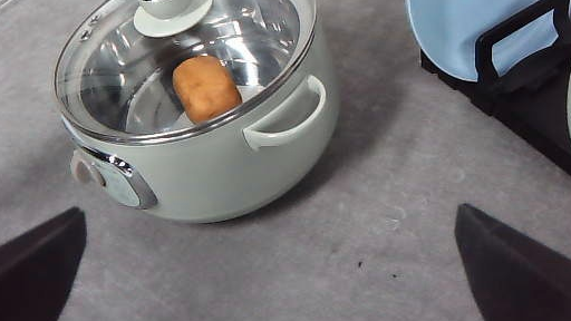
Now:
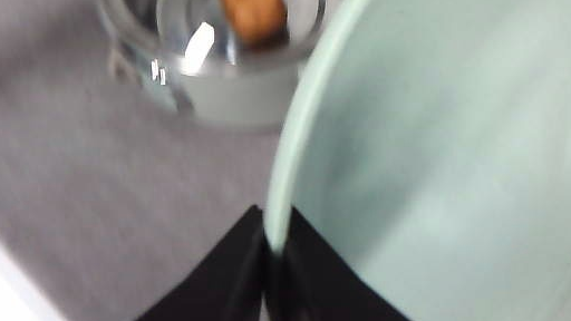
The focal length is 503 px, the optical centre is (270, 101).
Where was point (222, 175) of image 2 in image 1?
[197, 277]
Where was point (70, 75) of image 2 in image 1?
[47, 204]
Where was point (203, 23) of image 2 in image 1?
[168, 127]
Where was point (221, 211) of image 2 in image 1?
[197, 315]
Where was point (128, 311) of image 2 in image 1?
out of view
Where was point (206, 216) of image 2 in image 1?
out of view
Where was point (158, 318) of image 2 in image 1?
on the gripper
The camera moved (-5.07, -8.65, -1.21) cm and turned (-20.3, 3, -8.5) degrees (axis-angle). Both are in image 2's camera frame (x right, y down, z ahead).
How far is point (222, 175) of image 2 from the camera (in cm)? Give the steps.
Same point in image 1: (197, 277)
Lens distortion: small
Corrected for the turn = (197, 277) rotated by (20.3, -3, 8.5) degrees = (163, 80)
Disparity in y = 80 - 175 = -95 px
Pixels from centre = 80 - 101 = -21 px
Depth = (focal length · move down - pixels from centre · move ahead) / disparity = (503 · (-8.65) - (-21) · (-1.21)) / (-95) = (-4350.95 - 25.41) / (-95) = -4376.36 / (-95) = 46.1 cm
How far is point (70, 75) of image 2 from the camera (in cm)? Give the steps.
Same point in image 1: (47, 204)
Lens distortion: small
Corrected for the turn = (47, 204) rotated by (20.3, -3, 8.5) degrees = (14, -13)
Disparity in y = -13 - 75 = -88 px
Pixels from centre = -13 - 101 = -114 px
Depth = (focal length · move down - pixels from centre · move ahead) / disparity = (503 · (-8.65) - (-114) · (-1.21)) / (-88) = (-4350.95 - 137.94) / (-88) = -4488.89 / (-88) = 51.0 cm
